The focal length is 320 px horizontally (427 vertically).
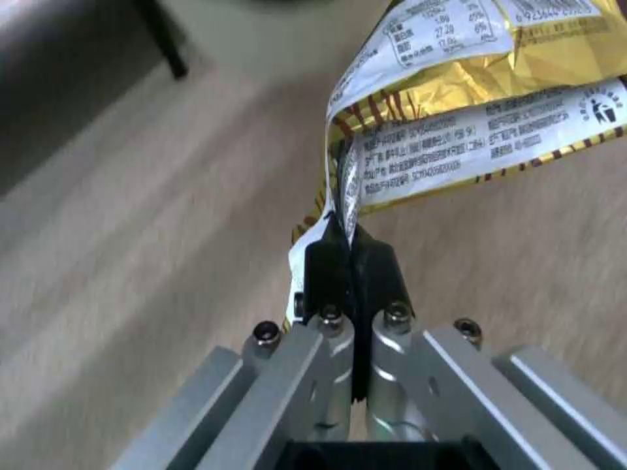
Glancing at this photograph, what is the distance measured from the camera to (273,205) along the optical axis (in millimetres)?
332

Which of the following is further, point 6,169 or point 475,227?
point 6,169

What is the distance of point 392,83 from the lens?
128 mm

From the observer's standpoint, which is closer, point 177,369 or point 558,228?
point 558,228

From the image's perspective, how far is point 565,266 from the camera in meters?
0.214

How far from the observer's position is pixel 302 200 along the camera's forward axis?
32.2 cm

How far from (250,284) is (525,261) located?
0.720 ft

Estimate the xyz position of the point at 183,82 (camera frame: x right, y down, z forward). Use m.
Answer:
(-0.232, -0.202, 0.557)

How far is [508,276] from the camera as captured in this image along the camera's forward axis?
222 millimetres

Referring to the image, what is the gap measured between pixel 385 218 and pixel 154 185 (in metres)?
0.318

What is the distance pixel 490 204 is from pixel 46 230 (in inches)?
22.70

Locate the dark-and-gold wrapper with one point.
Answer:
(458,98)

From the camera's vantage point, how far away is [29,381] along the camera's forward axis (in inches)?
12.62

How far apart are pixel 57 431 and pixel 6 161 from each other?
0.423m

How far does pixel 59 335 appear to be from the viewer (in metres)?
0.341

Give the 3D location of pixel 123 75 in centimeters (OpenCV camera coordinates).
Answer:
(-34.1, -21.4, 56.1)

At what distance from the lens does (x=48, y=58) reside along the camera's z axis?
1.633 ft

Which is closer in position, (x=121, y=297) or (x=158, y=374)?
(x=158, y=374)
